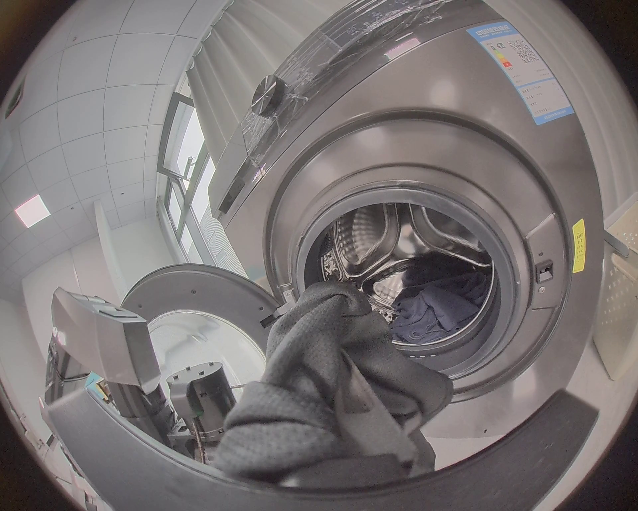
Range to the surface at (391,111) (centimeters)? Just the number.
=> 12.6
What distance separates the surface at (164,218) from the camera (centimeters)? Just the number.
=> 270.8
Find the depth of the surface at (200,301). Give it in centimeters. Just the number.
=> 26.8
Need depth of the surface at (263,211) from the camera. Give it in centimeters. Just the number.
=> 27.3
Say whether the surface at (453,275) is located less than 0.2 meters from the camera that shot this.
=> No.
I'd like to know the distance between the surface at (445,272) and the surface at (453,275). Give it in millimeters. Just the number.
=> 23
